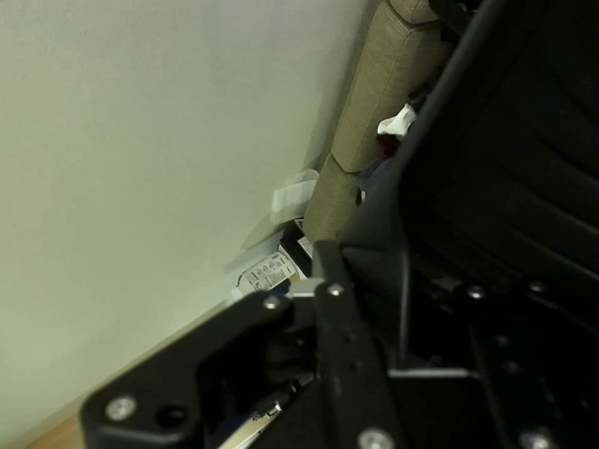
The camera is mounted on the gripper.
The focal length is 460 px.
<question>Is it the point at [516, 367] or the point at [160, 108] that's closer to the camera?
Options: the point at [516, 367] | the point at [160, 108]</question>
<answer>the point at [516, 367]</answer>
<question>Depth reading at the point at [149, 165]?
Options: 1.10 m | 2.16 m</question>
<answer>1.10 m</answer>
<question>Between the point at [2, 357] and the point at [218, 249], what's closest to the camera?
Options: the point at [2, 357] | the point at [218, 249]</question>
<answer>the point at [2, 357]</answer>
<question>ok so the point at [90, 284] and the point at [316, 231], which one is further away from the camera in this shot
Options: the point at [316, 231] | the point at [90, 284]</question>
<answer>the point at [316, 231]</answer>
